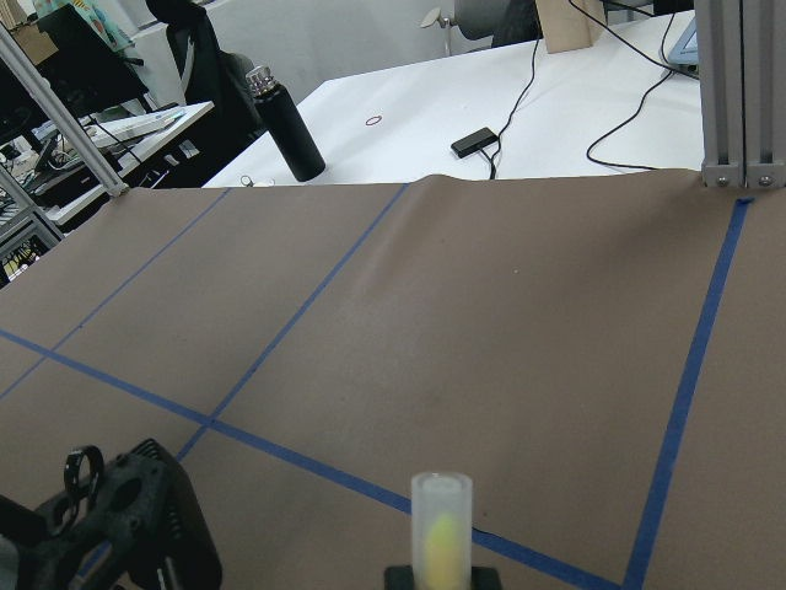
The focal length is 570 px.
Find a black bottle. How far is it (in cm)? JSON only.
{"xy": [276, 110], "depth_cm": 108.8}
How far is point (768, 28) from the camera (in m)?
0.411
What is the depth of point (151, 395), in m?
0.634
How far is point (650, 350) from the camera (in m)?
0.421
